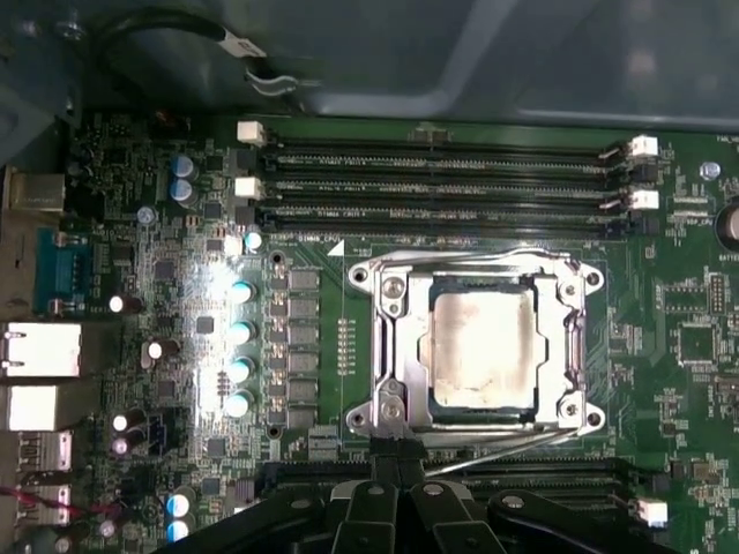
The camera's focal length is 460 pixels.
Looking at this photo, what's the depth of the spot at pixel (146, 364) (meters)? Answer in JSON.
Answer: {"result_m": 0.171}
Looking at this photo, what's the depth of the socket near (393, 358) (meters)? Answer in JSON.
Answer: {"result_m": 0.176}
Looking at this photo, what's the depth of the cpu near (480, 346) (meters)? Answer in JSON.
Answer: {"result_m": 0.175}
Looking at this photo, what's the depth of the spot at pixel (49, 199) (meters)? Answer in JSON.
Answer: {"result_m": 0.150}
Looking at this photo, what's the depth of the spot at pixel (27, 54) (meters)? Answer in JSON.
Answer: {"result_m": 0.116}
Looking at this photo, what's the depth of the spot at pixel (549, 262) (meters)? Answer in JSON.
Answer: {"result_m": 0.182}
